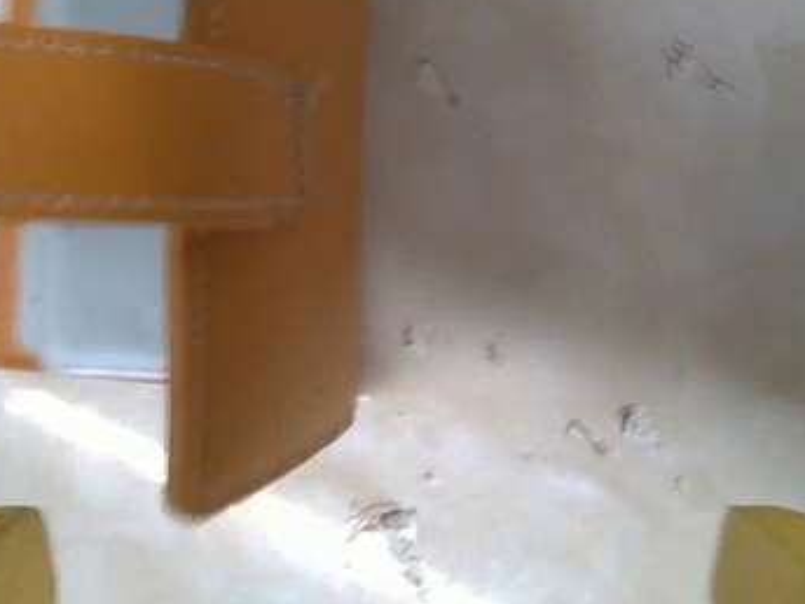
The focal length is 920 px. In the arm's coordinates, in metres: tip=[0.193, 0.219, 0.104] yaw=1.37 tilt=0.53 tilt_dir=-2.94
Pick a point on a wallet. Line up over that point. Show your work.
Wallet: pixel (153, 129)
Where the gripper would land: (487, 391)
Gap right in the picture ~ -0.031 m
Gap up in the picture ~ 0.045 m
Picture right, in the arm's axes = (cos(yaw), sin(yaw)) = (cos(1.37), sin(1.37)) = (0.199, 0.980)
Picture up, in the arm's axes = (-sin(yaw), cos(yaw)) = (-0.980, 0.199)
Move = gap right * picture right + gap up * picture up = -0.031 * (0.199, 0.980) + 0.045 * (-0.980, 0.199) = (-0.050, -0.021) m
New position = tip + move = (0.193, 0.219) + (-0.050, -0.021) = (0.143, 0.198) m
Distance to move = sqrt((-0.050)**2 + (-0.021)**2) = 0.054 m
Already lined up (within 0.02 m)? 0.054 >= 0.02, so no
